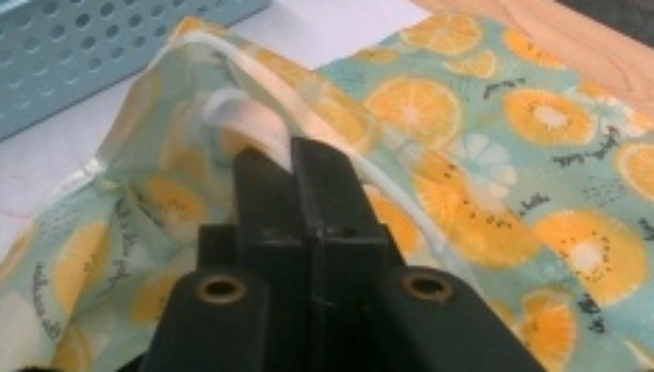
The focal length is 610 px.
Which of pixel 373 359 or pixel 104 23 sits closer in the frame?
pixel 373 359

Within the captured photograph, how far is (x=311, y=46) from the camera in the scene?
1.241 feet

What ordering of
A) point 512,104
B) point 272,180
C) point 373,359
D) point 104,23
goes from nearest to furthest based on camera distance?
point 373,359, point 272,180, point 104,23, point 512,104

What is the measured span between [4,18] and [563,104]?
28.8 cm

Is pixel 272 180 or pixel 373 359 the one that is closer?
pixel 373 359

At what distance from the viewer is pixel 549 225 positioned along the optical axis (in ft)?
0.978

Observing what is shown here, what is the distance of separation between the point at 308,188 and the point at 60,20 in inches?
9.76

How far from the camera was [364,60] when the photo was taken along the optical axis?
355mm

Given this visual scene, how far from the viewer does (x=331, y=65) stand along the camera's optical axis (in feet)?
1.163

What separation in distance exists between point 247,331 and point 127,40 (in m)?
0.301

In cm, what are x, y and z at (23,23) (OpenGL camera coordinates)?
(-14.7, 7.9, -27.3)

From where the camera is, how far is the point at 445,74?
34.7 centimetres

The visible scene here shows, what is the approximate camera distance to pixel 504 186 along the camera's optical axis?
1.017ft

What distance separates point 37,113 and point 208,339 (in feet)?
0.991

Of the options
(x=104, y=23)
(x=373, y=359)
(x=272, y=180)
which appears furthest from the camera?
(x=104, y=23)

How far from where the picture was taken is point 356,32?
39.0cm

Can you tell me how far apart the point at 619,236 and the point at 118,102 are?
26.2 centimetres

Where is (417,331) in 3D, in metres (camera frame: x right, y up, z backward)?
(0.009, -0.015, -0.067)

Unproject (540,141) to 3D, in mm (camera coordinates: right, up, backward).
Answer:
(104, 23, -320)

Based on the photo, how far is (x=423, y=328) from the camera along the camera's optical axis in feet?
0.221

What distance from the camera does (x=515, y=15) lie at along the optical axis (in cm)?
44.0
